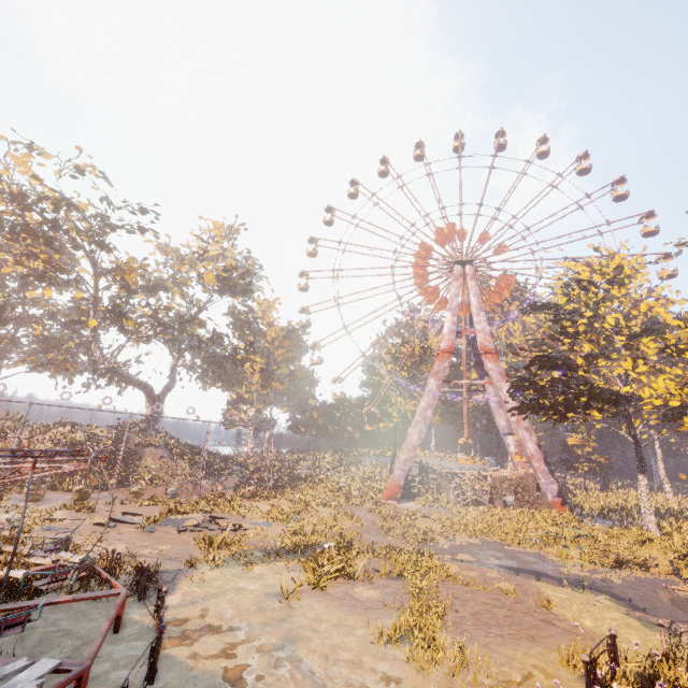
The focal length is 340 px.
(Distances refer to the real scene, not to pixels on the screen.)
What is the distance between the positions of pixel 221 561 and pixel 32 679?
8.70 metres

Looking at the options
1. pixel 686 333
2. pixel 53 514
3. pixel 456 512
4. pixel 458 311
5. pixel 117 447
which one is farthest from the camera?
pixel 458 311

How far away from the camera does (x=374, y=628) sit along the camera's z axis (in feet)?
30.6

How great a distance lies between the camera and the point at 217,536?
51.2 feet

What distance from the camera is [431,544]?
2036 centimetres

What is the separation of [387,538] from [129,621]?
14775mm

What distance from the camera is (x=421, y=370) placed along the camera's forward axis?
2035 inches

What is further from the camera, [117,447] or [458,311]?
[458,311]

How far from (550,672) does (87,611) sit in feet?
37.9

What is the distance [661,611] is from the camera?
521 inches

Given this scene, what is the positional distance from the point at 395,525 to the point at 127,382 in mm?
30665

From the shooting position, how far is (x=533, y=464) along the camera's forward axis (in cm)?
3138

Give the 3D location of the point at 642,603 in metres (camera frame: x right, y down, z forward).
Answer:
(12.01, 10.45, 13.84)

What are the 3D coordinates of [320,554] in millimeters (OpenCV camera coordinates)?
(-935, 8505, 13922)

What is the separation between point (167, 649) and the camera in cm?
782

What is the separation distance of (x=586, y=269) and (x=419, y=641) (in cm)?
2505

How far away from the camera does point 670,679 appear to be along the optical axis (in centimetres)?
784

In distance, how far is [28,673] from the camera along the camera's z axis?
5.34 metres

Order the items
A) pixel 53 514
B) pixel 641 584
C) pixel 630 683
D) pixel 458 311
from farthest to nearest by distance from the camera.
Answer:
pixel 458 311 → pixel 53 514 → pixel 641 584 → pixel 630 683

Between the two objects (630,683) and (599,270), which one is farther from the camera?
(599,270)

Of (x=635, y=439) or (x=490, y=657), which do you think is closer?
(x=490, y=657)

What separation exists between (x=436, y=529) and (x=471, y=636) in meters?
15.4

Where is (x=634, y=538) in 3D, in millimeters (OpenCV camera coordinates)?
(16893, 11272, 19984)
